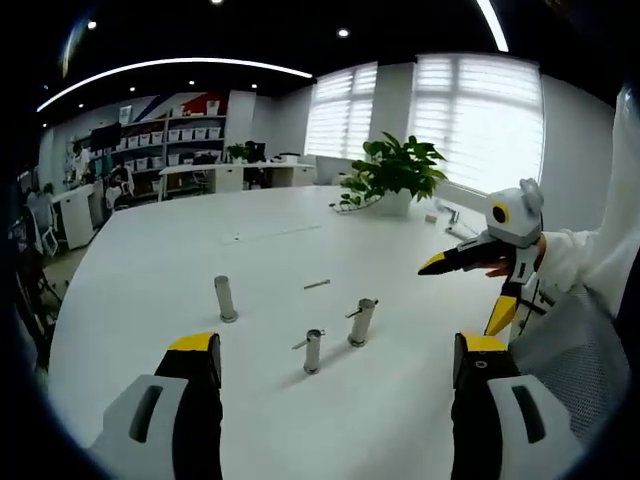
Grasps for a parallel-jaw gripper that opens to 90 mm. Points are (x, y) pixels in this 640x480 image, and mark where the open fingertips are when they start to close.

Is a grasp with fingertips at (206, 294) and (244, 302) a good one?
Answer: Yes

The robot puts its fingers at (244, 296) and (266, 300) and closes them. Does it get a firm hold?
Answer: No

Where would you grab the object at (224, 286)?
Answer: [[210, 301], [239, 296]]

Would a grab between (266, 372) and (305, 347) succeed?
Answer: No

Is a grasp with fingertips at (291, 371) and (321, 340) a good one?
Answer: Yes

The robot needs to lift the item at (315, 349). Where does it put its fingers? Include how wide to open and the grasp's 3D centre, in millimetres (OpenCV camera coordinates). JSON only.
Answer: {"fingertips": [[293, 339], [332, 364]], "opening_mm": 51, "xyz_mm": [-22, 111, 196]}

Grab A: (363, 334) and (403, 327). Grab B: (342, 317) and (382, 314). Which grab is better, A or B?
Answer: B

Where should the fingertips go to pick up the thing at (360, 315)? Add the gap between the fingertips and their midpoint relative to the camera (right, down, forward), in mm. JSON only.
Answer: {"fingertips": [[327, 328], [390, 316]], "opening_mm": 88, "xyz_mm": [34, 96, 246]}

